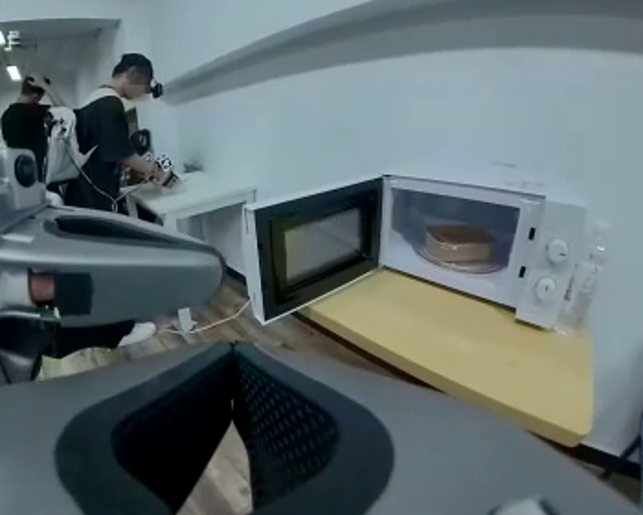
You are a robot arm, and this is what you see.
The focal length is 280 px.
[INFO] range to the surface at (x=348, y=243) (cm): 67
[INFO] distance to the surface at (x=482, y=131) minus distance to the container at (x=458, y=240) (cm): 11
[INFO] the surface at (x=293, y=131) vs the surface at (x=43, y=61) nearer: surface at (x=293, y=131)
[INFO] the surface at (x=473, y=127) camera range (cm): 83
